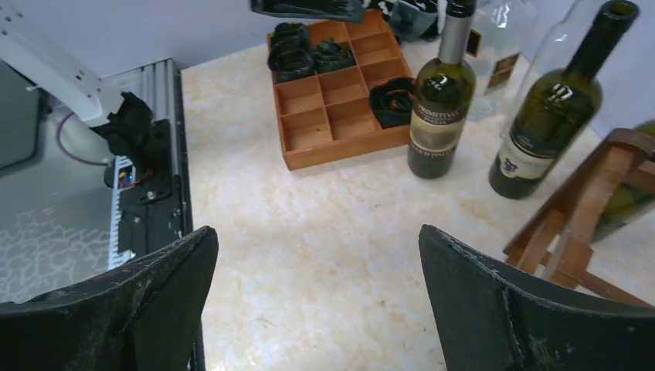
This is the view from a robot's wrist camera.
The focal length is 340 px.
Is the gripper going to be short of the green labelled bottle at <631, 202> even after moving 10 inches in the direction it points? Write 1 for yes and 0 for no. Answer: 0
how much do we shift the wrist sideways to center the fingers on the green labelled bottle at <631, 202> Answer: Right by 31.6 centimetres
